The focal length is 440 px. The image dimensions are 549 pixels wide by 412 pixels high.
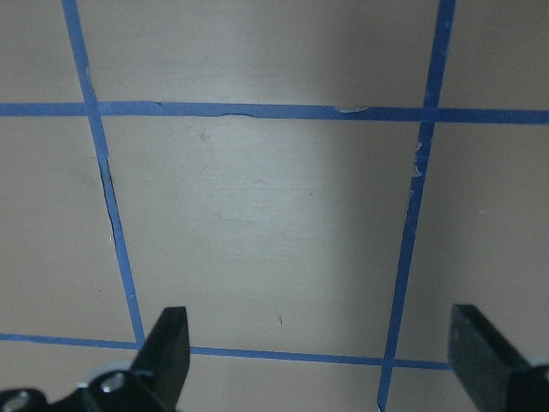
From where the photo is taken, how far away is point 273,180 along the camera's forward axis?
331 millimetres

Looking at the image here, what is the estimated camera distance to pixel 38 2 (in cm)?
29.0

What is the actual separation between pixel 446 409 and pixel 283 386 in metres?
0.164

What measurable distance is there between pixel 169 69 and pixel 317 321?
0.243 meters

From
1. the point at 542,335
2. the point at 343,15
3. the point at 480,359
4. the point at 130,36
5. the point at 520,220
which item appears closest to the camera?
the point at 480,359

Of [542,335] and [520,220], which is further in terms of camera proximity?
[542,335]

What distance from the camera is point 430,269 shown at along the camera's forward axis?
35.4cm

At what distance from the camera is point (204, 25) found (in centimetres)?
28.6

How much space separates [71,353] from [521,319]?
1.402 ft

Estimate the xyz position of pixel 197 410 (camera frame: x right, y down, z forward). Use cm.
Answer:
(-8.2, 21.8, 46.6)

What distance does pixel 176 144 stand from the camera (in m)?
0.326

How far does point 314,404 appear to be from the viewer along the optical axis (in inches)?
17.45

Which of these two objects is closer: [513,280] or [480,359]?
[480,359]

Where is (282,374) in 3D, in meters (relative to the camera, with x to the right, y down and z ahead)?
(0.008, 0.165, 0.427)

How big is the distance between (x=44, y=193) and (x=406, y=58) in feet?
0.971

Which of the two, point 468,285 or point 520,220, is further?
point 468,285

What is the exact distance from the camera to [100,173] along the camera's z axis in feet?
1.131

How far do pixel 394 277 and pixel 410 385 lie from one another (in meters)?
0.131

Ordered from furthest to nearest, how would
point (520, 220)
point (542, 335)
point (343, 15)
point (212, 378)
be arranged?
1. point (212, 378)
2. point (542, 335)
3. point (520, 220)
4. point (343, 15)

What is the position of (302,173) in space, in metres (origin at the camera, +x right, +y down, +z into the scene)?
(0.021, -0.024, 0.326)

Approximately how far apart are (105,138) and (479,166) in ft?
0.903

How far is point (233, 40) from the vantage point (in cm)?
28.8

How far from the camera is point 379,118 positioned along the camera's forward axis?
0.301 meters
